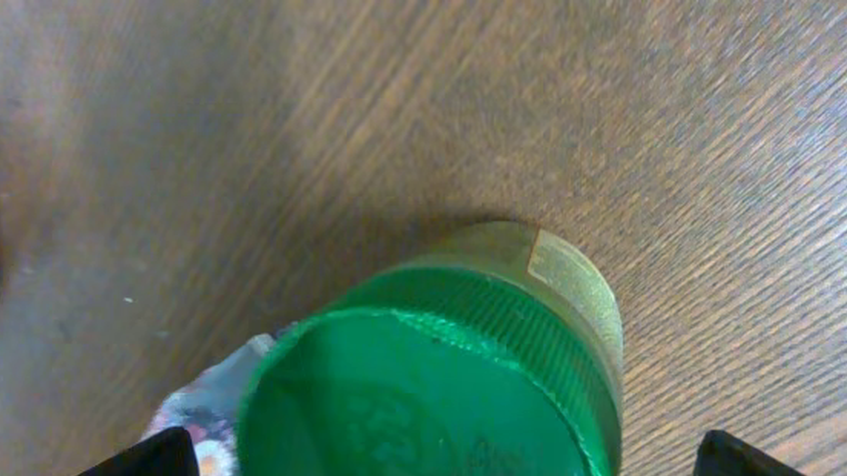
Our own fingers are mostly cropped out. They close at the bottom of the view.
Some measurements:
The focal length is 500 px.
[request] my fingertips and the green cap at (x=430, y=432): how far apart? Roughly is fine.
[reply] 1 inch
